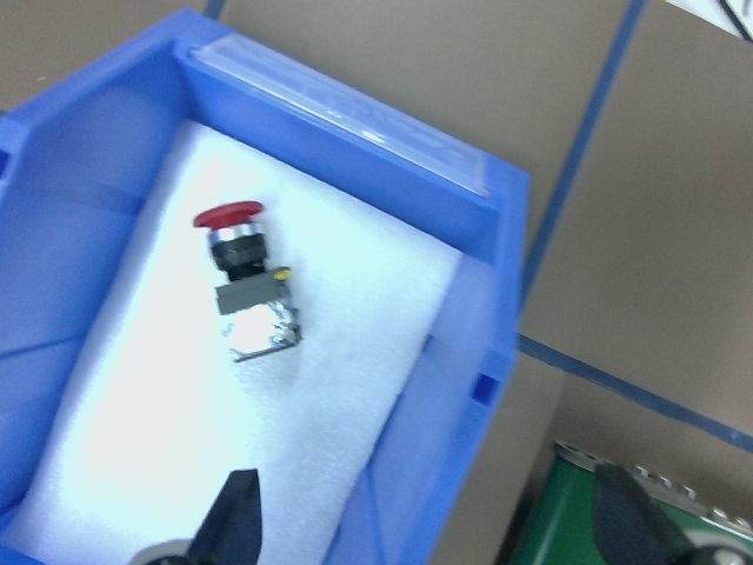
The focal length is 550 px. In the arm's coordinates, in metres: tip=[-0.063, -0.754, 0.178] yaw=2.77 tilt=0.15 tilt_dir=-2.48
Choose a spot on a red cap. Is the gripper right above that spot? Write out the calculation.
Red cap: pixel (228, 214)
Going straight down, the gripper lands at: (383, 391)
Offset right in the picture ~ -0.076 m
Offset up in the picture ~ 0.097 m
Picture right, in the arm's axes = (cos(yaw), sin(yaw)) = (cos(2.77), sin(2.77)) = (-0.932, 0.363)
Picture up, in the arm's axes = (-sin(yaw), cos(yaw)) = (-0.363, -0.932)
Move = offset right * picture right + offset up * picture up = -0.076 * (-0.932, 0.363) + 0.097 * (-0.363, -0.932) = (0.036, -0.118) m
Goal = tip + move = (-0.063, -0.754) + (0.036, -0.118) = (-0.027, -0.872) m
Distance to move = sqrt(0.036**2 + (-0.118)**2) = 0.123 m
Lined up (within 0.02 m)? 0.123 >= 0.02, so no
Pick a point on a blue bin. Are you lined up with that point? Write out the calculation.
Blue bin: pixel (85, 147)
Going straight down, the gripper lands at: (383, 391)
Offset right in the picture ~ -0.127 m
Offset up in the picture ~ 0.120 m
Picture right, in the arm's axes = (cos(yaw), sin(yaw)) = (cos(2.77), sin(2.77)) = (-0.932, 0.363)
Picture up, in the arm's axes = (-sin(yaw), cos(yaw)) = (-0.363, -0.932)
Move = offset right * picture right + offset up * picture up = -0.127 * (-0.932, 0.363) + 0.120 * (-0.363, -0.932) = (0.075, -0.158) m
Goal = tip + move = (-0.063, -0.754) + (0.075, -0.158) = (0.012, -0.912) m
Distance to move = sqrt(0.075**2 + (-0.158)**2) = 0.175 m
Lined up (within 0.02 m)? 0.175 >= 0.02, so no
